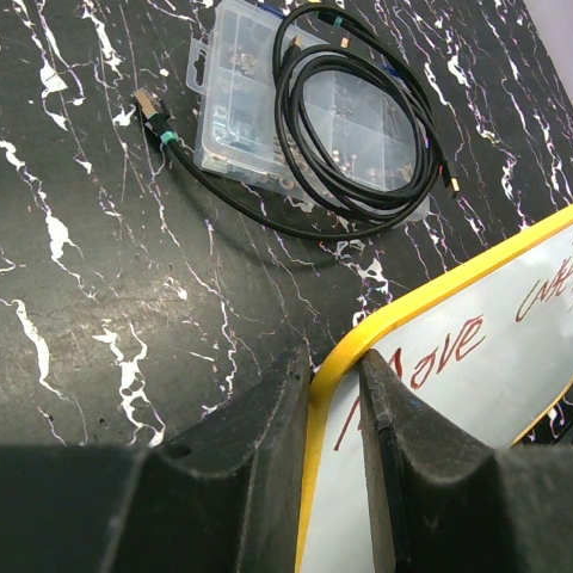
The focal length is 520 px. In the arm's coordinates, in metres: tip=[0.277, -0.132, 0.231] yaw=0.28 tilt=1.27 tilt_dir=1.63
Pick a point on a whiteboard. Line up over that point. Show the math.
Whiteboard: pixel (488, 337)
Spot straight below the gripper: (332, 352)
Error right in the picture ≈ 0.088 m
Error up in the picture ≈ 0.019 m
Picture right, in the arm's axes = (cos(yaw), sin(yaw)) = (cos(0.28), sin(0.28)) = (0.961, 0.276)
Picture up, in the arm's axes = (-sin(yaw), cos(yaw)) = (-0.276, 0.961)
Move = error right × picture right + error up × picture up = 0.088 × (0.961, 0.276) + 0.019 × (-0.276, 0.961) = (0.079, 0.043) m
New position = tip + move = (0.277, -0.132) + (0.079, 0.043) = (0.356, -0.089) m
Distance to move = √(0.079² + 0.043²) = 0.090 m
Lined up already (within 0.02 m)? 0.090 ≥ 0.02, so no
